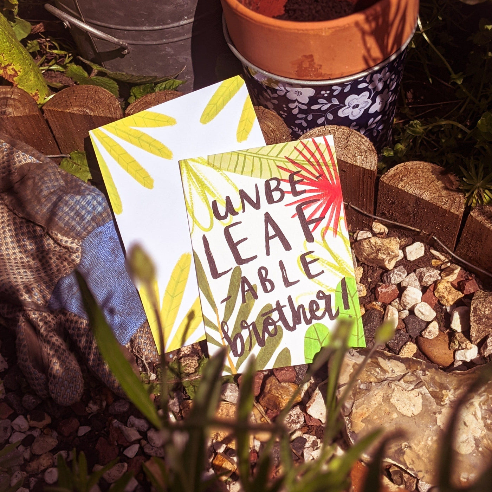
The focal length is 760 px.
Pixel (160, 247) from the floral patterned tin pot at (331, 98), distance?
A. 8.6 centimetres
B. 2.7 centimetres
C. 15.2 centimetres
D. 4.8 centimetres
C
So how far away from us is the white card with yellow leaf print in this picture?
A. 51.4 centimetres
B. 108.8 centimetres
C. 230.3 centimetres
A
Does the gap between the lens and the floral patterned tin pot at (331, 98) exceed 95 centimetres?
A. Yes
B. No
B
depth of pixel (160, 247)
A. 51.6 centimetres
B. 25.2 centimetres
A
